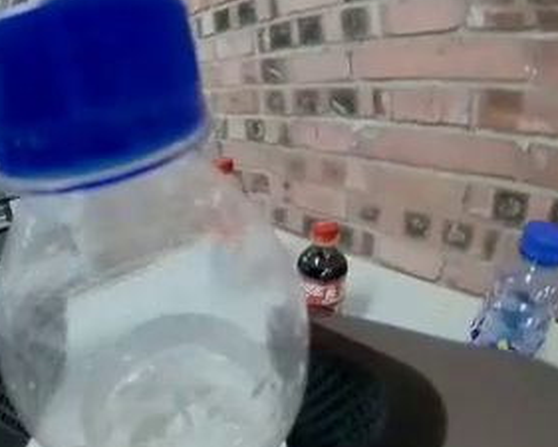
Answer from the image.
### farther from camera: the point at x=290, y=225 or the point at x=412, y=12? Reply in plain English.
The point at x=290, y=225 is farther.

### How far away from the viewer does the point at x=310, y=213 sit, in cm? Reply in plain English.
It's 61.4cm away.

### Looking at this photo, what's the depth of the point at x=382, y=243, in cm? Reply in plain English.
Roughly 54.5cm.

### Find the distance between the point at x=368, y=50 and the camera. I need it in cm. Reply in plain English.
42.1cm or so.

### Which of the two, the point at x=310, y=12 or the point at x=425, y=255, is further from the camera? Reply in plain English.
The point at x=425, y=255 is the farther one.

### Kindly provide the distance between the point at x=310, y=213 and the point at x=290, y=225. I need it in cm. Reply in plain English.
Looks like 6.2cm.

